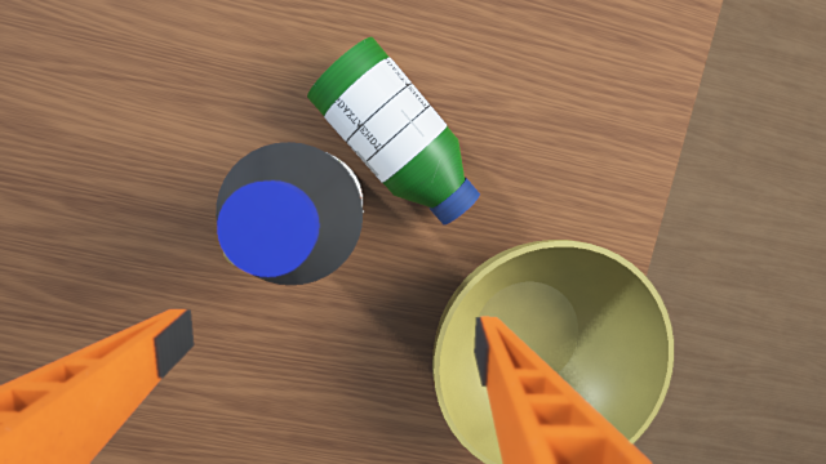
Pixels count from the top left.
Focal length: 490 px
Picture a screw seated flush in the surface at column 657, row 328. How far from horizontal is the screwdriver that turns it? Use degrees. 7
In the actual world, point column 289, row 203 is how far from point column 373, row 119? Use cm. 13.0
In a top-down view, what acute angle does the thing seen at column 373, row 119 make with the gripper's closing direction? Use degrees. 47
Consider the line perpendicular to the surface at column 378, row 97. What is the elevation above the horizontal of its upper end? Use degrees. 83
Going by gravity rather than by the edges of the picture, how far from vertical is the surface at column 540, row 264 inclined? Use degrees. 46
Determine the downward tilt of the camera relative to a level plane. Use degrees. 81
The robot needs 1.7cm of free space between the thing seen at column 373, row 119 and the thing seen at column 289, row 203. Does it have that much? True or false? False.
